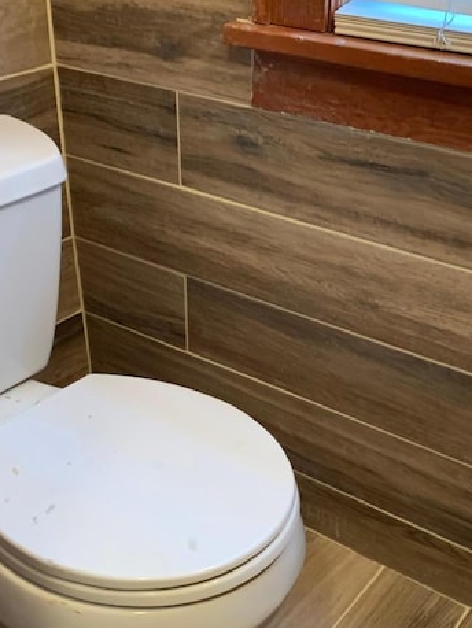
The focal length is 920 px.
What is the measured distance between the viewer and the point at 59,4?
1.62 metres

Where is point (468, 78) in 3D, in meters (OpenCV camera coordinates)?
(0.30, -0.30, 1.17)

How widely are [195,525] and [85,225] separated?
2.72ft

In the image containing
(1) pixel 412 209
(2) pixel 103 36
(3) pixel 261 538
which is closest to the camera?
(3) pixel 261 538

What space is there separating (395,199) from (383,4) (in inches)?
10.6

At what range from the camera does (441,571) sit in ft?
5.13

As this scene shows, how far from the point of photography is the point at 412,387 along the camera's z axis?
145 centimetres

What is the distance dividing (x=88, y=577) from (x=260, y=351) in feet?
2.13

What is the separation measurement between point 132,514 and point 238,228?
586mm

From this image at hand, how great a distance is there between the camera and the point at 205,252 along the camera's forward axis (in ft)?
5.35

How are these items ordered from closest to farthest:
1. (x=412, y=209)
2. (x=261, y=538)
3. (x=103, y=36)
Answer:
(x=261, y=538)
(x=412, y=209)
(x=103, y=36)

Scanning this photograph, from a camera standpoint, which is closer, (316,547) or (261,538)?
(261,538)

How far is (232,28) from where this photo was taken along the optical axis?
1372 mm

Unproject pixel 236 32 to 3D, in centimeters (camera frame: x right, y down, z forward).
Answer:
(0, -41, 137)

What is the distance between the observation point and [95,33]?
160cm

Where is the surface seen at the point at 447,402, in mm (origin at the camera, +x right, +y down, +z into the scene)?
(329, 137, 1417)

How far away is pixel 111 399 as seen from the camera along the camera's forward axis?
1.36 meters

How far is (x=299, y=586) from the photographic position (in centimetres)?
161

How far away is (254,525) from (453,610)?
603 mm

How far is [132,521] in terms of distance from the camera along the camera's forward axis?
1136mm

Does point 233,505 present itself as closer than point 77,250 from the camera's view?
Yes

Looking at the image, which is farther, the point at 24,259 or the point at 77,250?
the point at 77,250

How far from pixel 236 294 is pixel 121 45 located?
458 millimetres
